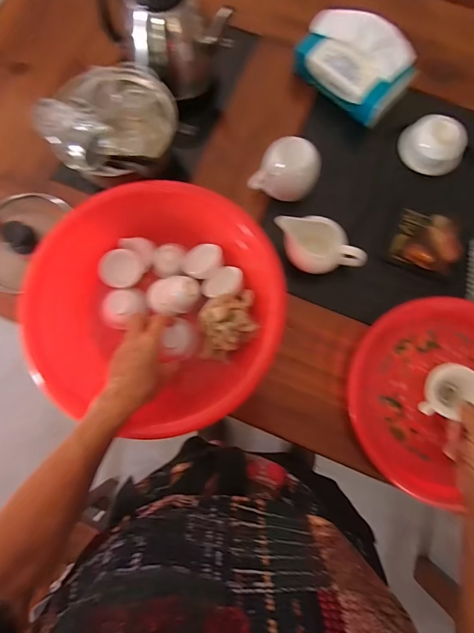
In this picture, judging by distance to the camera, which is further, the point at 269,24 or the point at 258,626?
the point at 269,24

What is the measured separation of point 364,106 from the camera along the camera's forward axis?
0.564m

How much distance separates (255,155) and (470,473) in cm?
50.7

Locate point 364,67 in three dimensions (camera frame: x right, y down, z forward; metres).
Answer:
(0.185, -0.362, 0.552)

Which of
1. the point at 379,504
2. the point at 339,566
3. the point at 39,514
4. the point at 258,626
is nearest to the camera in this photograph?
the point at 258,626

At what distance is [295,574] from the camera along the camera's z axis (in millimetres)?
258

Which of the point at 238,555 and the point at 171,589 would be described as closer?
the point at 171,589

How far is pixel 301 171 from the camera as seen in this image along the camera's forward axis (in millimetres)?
524

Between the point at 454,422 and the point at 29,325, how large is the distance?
0.513 meters

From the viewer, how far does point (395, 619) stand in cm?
24.8

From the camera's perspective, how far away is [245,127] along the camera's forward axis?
0.603 metres

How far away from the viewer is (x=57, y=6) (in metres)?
0.639

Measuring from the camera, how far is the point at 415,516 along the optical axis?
1.104 metres

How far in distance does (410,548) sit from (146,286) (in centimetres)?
108.0

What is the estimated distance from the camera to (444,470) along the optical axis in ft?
1.526

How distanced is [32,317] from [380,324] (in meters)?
0.433

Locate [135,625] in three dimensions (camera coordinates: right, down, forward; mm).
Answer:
(-57, 172, 213)

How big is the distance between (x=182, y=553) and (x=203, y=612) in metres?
0.044

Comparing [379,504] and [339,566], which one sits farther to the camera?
[379,504]

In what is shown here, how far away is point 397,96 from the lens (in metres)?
0.574

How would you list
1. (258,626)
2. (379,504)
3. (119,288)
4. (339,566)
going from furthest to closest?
(379,504) → (119,288) → (339,566) → (258,626)

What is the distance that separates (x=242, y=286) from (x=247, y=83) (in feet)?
1.152

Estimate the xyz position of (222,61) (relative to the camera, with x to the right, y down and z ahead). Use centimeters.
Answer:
(-2.4, -41.6, 61.9)
